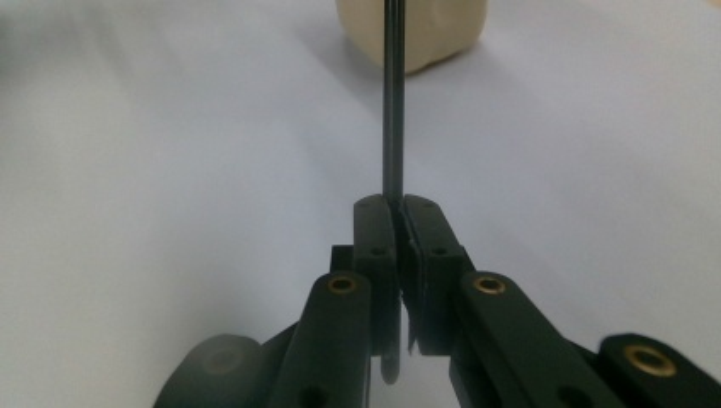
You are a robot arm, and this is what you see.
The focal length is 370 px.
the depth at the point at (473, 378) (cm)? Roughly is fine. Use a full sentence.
Measured from the camera, the point at (473, 378) is 7 centimeters away.
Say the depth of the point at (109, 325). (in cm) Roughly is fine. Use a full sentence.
In this image, the depth of the point at (109, 325) is roughly 17 centimeters.
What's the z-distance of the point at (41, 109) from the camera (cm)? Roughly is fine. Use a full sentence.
From the viewpoint of this photo, the point at (41, 109) is 26 centimeters away.
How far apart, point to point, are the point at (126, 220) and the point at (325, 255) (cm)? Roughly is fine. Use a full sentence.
The 3D distance between the point at (126, 220) and the point at (325, 255) comes to 12 centimeters.
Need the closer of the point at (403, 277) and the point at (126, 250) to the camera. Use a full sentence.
Out of the point at (403, 277) and the point at (126, 250), closest to the camera is the point at (403, 277).
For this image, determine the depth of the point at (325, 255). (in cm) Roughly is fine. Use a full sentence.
The point at (325, 255) is at a depth of 18 centimeters.
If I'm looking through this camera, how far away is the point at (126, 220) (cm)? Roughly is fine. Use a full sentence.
In camera coordinates, the point at (126, 220) has a depth of 20 centimeters.
